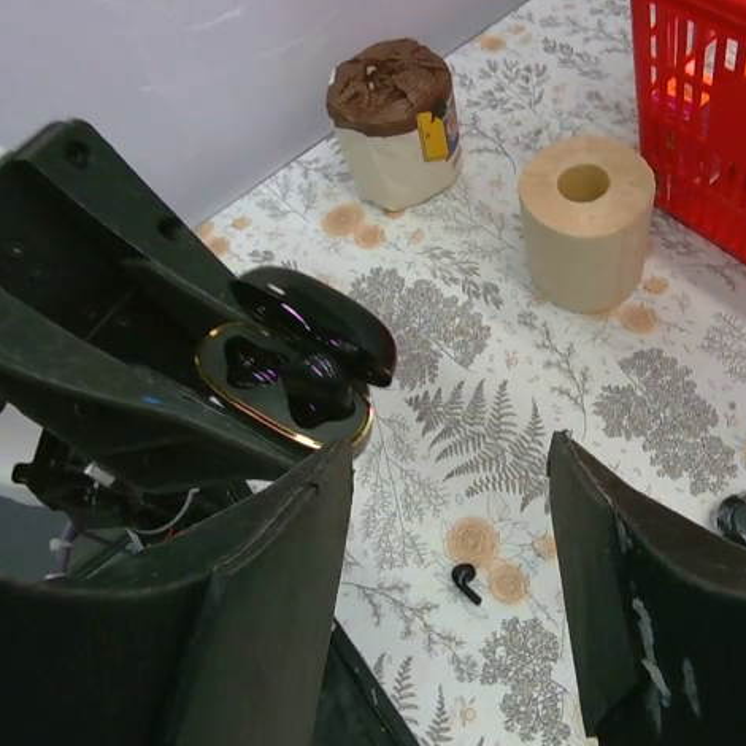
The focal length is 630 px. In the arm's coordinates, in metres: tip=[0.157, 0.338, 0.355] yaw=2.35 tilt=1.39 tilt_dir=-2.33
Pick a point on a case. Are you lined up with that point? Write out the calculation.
Case: at (289, 373)
Spot straight below the gripper: (541, 632)
Offset right in the image ≈ -0.044 m
Offset up in the image ≈ 0.025 m
Image right, in the arm's axes = (cos(yaw), sin(yaw)) = (cos(2.35), sin(2.35)) = (-0.703, 0.711)
Image up, in the arm's axes = (-sin(yaw), cos(yaw)) = (-0.711, -0.703)
Move = offset right × image right + offset up × image up = -0.044 × (-0.703, 0.711) + 0.025 × (-0.711, -0.703) = (0.013, -0.049) m
Goal = tip + move = (0.157, 0.338) + (0.013, -0.049) = (0.170, 0.289) m
Length of the move = √(0.013² + (-0.049)²) = 0.051 m
Lined up (within 0.02 m)? 0.051 ≥ 0.02, so no
